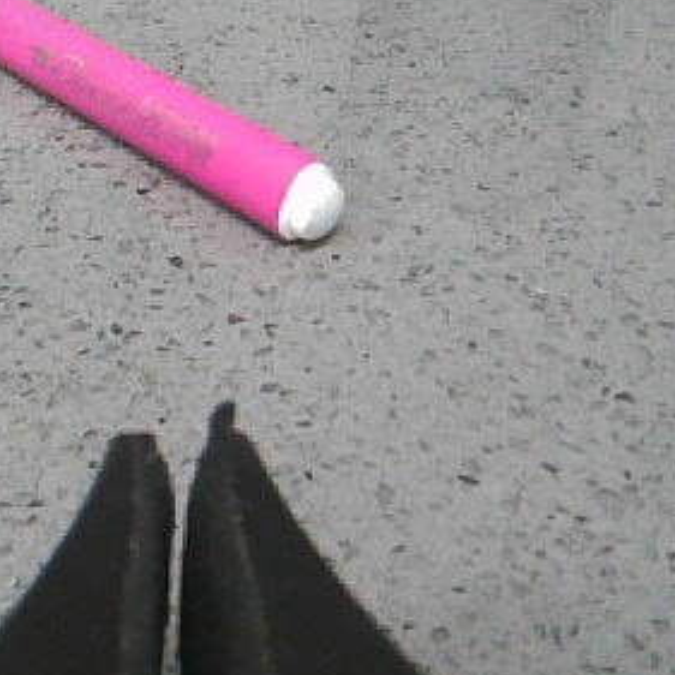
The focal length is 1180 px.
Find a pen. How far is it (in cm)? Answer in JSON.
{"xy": [270, 181], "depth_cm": 21.8}
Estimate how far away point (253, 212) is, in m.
0.22
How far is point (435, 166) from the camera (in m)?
0.25
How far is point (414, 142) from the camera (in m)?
0.25
